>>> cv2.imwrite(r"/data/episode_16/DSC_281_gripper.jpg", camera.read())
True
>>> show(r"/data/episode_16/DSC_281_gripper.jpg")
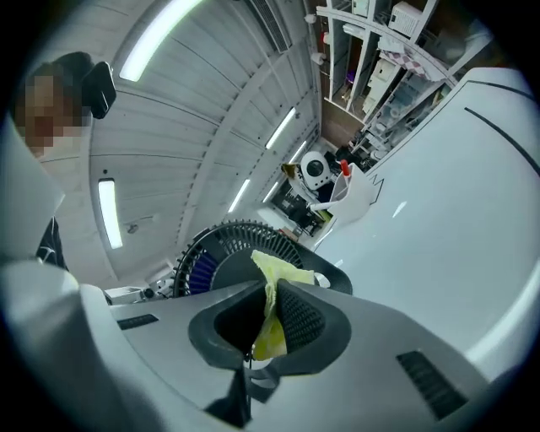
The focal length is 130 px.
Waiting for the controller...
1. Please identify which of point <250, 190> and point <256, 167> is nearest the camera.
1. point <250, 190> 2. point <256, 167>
2. point <256, 167>
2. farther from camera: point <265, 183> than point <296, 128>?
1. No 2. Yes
2. Yes
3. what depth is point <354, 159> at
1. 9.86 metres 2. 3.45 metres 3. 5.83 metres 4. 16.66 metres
2. 3.45 metres
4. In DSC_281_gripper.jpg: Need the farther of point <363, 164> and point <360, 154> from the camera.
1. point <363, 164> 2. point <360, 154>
2. point <360, 154>
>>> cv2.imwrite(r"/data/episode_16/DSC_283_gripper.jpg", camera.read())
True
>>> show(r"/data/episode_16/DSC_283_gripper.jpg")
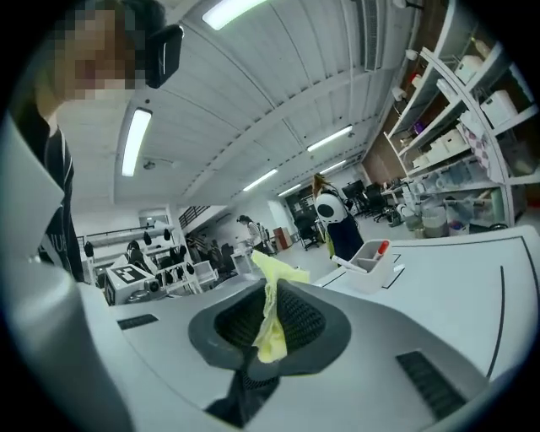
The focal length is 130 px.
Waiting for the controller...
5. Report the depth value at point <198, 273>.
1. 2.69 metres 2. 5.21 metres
1. 2.69 metres
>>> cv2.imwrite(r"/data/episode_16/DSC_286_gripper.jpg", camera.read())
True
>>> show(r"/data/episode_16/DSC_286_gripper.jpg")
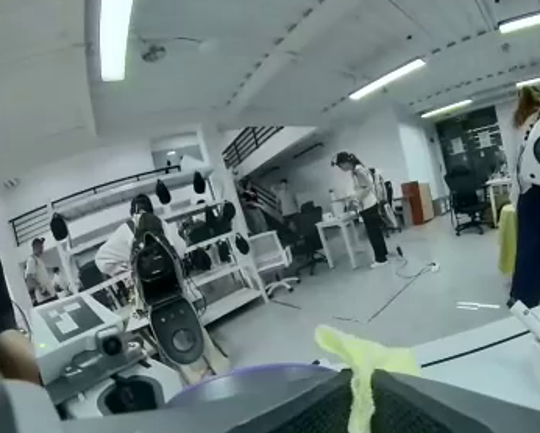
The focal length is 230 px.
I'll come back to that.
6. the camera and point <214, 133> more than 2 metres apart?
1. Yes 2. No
1. Yes
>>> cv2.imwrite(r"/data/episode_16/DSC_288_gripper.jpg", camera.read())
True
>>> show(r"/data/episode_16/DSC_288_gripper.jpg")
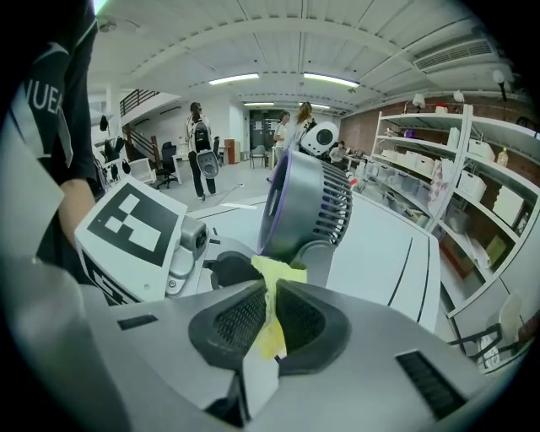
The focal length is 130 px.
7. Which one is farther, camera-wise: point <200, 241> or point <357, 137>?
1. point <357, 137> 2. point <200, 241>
1. point <357, 137>
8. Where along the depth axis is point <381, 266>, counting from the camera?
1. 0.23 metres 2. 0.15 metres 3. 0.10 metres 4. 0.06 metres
1. 0.23 metres
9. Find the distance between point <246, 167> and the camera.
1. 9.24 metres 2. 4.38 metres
2. 4.38 metres
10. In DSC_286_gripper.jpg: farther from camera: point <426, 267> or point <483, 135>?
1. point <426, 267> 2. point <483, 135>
2. point <483, 135>
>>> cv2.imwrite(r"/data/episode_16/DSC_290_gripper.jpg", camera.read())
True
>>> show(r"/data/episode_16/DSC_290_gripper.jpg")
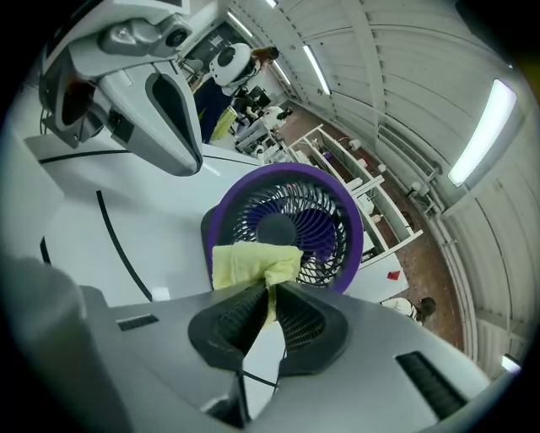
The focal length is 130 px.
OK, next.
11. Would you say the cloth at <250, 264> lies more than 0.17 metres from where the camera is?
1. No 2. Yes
1. No
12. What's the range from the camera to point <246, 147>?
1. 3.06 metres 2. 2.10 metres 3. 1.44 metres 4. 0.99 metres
1. 3.06 metres
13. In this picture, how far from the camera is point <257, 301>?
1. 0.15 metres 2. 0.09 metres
2. 0.09 metres
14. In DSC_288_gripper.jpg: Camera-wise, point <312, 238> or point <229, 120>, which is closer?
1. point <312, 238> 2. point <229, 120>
1. point <312, 238>
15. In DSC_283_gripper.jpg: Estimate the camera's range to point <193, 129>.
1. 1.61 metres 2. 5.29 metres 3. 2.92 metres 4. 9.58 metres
1. 1.61 metres
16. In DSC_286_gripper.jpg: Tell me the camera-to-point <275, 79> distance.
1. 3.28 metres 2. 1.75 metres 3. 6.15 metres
1. 3.28 metres
